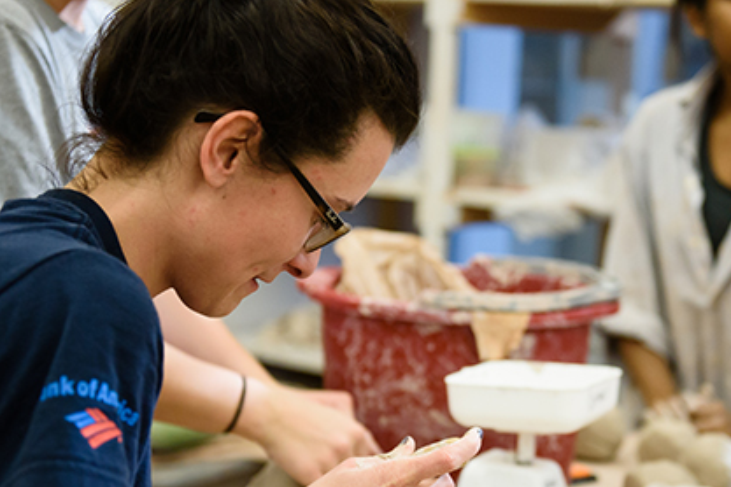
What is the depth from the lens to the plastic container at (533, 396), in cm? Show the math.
Opposite edges: (447, 393), (617, 402)
Physical span across the line of sight ≈ 18.4 cm
Span in the image = √((617 - 447)² + (402 - 393)²) = 170 px
Focal length ≈ 990 px
Distance from the camera = focal length × physical span / span in the image = 990 × 18.4 / 170 = 107.2 cm
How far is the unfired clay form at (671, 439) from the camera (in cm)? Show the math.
Opposite edges: (640, 435), (697, 435)
Physical span across the line of sight ≈ 8.5 cm
Span in the image = 697 - 640 = 57 px
Distance from the camera = focal length × physical span / span in the image = 990 × 8.5 / 57 = 147.6 cm
